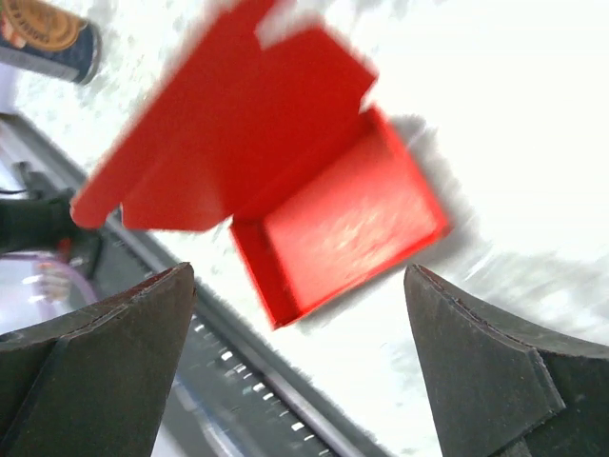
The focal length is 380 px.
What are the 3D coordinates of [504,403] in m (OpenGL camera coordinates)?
(0.038, -0.034, -0.072)

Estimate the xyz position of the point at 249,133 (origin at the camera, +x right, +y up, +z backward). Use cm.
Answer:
(-3.2, 4.7, -19.1)

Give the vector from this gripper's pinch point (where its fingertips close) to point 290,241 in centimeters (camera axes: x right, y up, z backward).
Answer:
(-0.9, 0.8, -11.9)

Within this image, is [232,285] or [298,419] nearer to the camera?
[298,419]

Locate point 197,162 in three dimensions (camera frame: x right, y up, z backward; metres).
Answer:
(-0.059, 0.033, -0.195)

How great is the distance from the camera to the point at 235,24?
5.28 inches

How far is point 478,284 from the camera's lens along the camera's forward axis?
0.652ft

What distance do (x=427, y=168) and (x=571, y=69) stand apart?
0.08m

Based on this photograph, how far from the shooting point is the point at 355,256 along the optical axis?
0.787 ft

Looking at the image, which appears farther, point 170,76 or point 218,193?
point 218,193

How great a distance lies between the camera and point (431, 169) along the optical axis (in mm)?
213

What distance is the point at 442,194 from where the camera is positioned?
0.686 feet

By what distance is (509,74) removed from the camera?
19.0cm

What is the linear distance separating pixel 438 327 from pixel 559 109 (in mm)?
136

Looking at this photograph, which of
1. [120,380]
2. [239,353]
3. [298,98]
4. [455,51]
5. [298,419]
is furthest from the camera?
[239,353]

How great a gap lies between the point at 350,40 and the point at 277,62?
0.349 ft

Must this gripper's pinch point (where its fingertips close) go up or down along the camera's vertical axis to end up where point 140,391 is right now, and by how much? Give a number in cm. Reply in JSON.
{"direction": "down", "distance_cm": 2.8}

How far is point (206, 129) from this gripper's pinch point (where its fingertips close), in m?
0.08

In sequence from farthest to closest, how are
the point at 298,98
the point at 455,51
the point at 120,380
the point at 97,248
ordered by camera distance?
1. the point at 97,248
2. the point at 455,51
3. the point at 298,98
4. the point at 120,380

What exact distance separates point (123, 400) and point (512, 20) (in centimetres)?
23.2

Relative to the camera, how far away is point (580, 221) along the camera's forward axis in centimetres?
17.4

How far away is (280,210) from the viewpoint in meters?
0.27

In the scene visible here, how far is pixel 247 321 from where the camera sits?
29.3 cm

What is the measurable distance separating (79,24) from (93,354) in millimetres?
455

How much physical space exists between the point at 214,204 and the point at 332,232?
7.9cm

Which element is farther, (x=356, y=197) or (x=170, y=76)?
(x=356, y=197)

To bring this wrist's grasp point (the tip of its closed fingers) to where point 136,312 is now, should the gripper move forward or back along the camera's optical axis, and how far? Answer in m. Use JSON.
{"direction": "back", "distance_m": 0.048}
